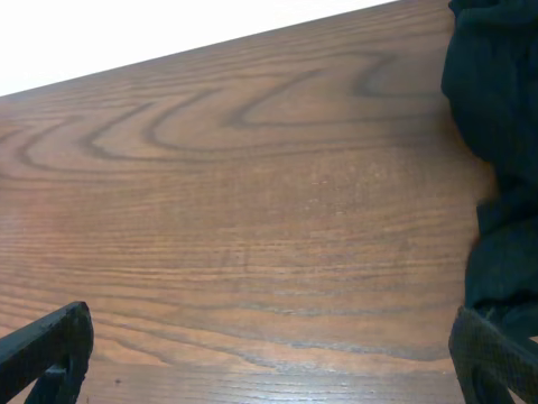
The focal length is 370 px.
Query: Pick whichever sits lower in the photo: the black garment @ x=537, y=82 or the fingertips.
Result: the fingertips
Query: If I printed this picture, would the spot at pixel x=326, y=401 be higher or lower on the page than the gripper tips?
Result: lower
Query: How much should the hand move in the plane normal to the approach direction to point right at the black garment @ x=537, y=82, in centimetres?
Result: right by 20.0, up by 3.9
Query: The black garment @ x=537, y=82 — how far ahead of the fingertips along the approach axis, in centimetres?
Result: 21.4
